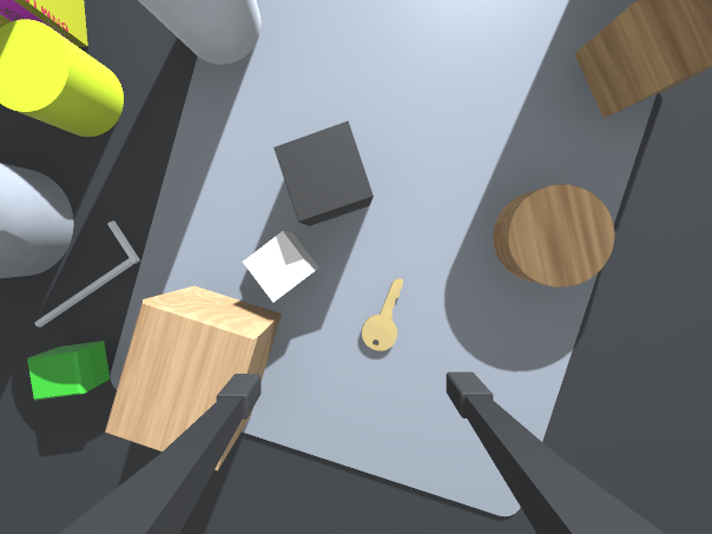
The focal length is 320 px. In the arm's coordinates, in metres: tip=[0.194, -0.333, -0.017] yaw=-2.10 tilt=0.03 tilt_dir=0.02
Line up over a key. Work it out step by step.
Key: pixel (383, 322)
Where the gripper would land: (353, 328)
Error right in the picture ≈ 0.019 m
Error up in the picture ≈ 0.004 m
Picture right, in the arm's axes = (cos(yaw), sin(yaw)) = (cos(-2.10), sin(-2.10)) = (-0.505, -0.863)
Picture up, in the arm's axes = (-sin(yaw), cos(yaw)) = (0.863, -0.505)
Move = error right × picture right + error up × picture up = 0.019 × (-0.505, -0.863) + 0.004 × (0.863, -0.505) = (-0.006, -0.018) m
Target = tip + move = (0.194, -0.333) + (-0.006, -0.018) = (0.188, -0.351) m
Distance to move = √((-0.006)² + (-0.018)²) = 0.019 m
Lined up before moving (within 0.02 m)? 0.019 < 0.02, so yes
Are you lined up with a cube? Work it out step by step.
Cube: pixel (324, 175)
Where the gripper would land: (353, 328)
Error right in the picture ≈ -0.012 m
Error up in the picture ≈ 0.084 m
Picture right, in the arm's axes = (cos(yaw), sin(yaw)) = (cos(-2.10), sin(-2.10)) = (-0.505, -0.863)
Picture up, in the arm's axes = (-sin(yaw), cos(yaw)) = (0.863, -0.505)
Move = error right × picture right + error up × picture up = -0.012 × (-0.505, -0.863) + 0.084 × (0.863, -0.505) = (0.079, -0.032) m
Target = tip + move = (0.194, -0.333) + (0.079, -0.032) = (0.273, -0.365) m
Distance to move = √(0.079² + (-0.032)²) = 0.085 m
Lined up (within 0.02 m)? 0.085 ≥ 0.02, so no
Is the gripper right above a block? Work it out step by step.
Block: pixel (281, 264)
Where the gripper would land: (353, 328)
Error right in the picture ≈ -0.037 m
Error up in the picture ≈ 0.041 m
Picture right, in the arm's axes = (cos(yaw), sin(yaw)) = (cos(-2.10), sin(-2.10)) = (-0.505, -0.863)
Picture up, in the arm's axes = (-sin(yaw), cos(yaw)) = (0.863, -0.505)
Move = error right × picture right + error up × picture up = -0.037 × (-0.505, -0.863) + 0.041 × (0.863, -0.505) = (0.054, 0.011) m
Target = tip + move = (0.194, -0.333) + (0.054, 0.011) = (0.248, -0.322) m
Distance to move = √(0.054² + 0.011²) = 0.055 m
Lined up (within 0.02 m)? 0.055 ≥ 0.02, so no
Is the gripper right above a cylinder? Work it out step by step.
Cylinder: pixel (554, 236)
Where the gripper would land: (353, 328)
Error right in the picture ≈ 0.107 m
Error up in the picture ≈ 0.053 m
Picture right, in the arm's axes = (cos(yaw), sin(yaw)) = (cos(-2.10), sin(-2.10)) = (-0.505, -0.863)
Picture up, in the arm's axes = (-sin(yaw), cos(yaw)) = (0.863, -0.505)
Move = error right × picture right + error up × picture up = 0.107 × (-0.505, -0.863) + 0.053 × (0.863, -0.505) = (-0.008, -0.119) m
Target = tip + move = (0.194, -0.333) + (-0.008, -0.119) = (0.186, -0.452) m
Distance to move = √((-0.008)² + (-0.119)²) = 0.119 m
Lined up (within 0.02 m)? 0.119 ≥ 0.02, so no
